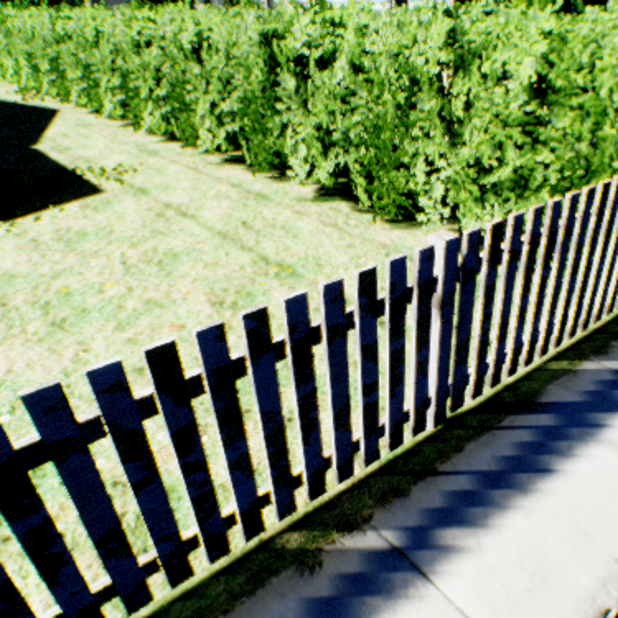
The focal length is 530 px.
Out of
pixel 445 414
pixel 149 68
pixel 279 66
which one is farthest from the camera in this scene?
pixel 149 68

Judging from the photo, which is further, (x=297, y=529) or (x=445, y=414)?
(x=445, y=414)

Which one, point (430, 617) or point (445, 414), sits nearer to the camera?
point (430, 617)

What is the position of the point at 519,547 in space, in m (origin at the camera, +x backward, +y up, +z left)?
(-2.35, -1.17, -1.03)

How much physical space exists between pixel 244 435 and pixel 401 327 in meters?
0.97

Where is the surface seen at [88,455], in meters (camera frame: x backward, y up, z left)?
(-1.96, -0.54, 0.78)

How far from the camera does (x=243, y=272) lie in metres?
5.77

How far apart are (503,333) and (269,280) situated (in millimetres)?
2783

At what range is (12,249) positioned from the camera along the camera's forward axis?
681 centimetres

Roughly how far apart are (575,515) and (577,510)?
0.04 metres

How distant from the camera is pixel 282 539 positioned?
2.56 meters

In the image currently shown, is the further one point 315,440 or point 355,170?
point 355,170

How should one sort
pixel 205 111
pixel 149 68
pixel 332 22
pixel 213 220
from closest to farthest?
1. pixel 332 22
2. pixel 213 220
3. pixel 205 111
4. pixel 149 68

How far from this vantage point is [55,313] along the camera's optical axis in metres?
5.23

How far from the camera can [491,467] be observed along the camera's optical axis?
2.84 metres

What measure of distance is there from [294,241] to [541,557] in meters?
4.80

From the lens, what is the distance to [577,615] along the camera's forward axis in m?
2.02

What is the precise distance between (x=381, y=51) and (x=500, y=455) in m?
4.65

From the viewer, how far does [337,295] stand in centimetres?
239

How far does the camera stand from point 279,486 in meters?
2.60

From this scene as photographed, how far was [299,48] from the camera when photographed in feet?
23.1

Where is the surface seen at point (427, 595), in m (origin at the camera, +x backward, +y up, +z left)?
(-2.20, -1.29, -0.53)

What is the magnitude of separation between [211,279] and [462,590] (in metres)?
4.15
